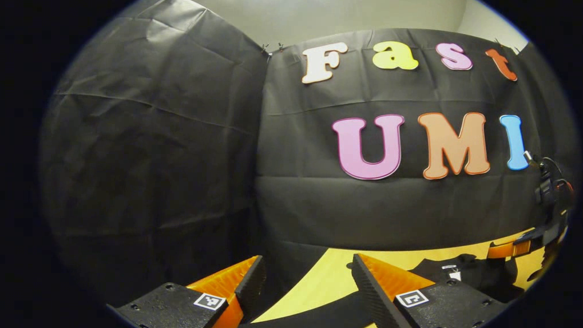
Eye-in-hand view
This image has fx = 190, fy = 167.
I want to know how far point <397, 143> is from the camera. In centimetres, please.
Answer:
63 centimetres
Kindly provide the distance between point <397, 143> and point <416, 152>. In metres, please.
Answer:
0.09 metres
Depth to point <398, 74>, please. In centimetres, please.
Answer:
64 centimetres
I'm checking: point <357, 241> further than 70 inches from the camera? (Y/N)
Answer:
N
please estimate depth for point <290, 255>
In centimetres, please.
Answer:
83 centimetres
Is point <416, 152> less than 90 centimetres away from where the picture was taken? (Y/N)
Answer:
Y
